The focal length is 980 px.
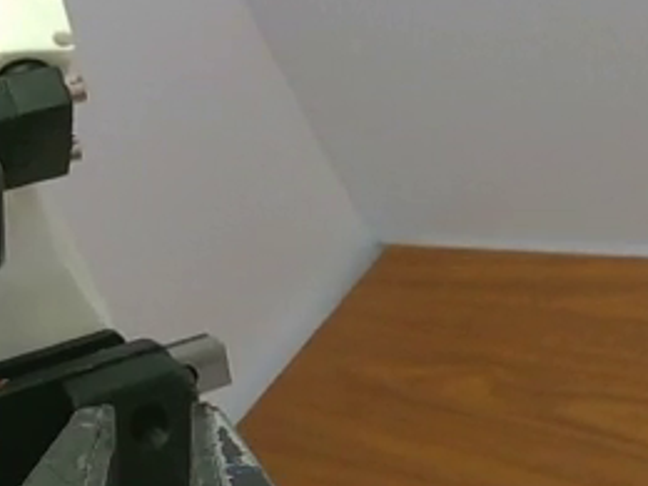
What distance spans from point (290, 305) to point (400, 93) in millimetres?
216

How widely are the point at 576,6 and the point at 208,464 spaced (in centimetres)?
64.6

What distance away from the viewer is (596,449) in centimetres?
62.5

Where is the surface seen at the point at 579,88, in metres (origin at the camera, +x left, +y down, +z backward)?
(-0.181, -0.110, -0.756)

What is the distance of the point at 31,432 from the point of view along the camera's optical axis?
0.155 m

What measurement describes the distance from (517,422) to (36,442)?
1.803 ft

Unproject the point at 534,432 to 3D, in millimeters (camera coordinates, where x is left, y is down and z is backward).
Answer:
(-134, 123, -656)

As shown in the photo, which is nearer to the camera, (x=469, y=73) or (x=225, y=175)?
(x=469, y=73)

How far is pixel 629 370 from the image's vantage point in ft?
2.181

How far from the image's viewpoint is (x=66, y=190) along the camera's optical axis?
0.772 meters

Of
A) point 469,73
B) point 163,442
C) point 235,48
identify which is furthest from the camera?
point 235,48

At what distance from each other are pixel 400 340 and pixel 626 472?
0.747 feet

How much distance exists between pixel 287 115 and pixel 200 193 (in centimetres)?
12.5

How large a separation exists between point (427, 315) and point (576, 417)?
6.86 inches

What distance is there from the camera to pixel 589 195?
822mm

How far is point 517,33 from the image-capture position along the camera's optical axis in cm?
75.4

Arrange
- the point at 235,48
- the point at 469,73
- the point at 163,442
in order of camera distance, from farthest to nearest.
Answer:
the point at 235,48 → the point at 469,73 → the point at 163,442

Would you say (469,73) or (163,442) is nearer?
(163,442)

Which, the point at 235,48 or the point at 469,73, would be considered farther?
the point at 235,48

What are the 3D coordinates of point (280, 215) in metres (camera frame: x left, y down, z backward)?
(0.043, -0.025, -0.938)

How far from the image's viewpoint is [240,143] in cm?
89.8

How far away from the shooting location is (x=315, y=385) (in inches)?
31.18

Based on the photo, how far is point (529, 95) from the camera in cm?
78.8
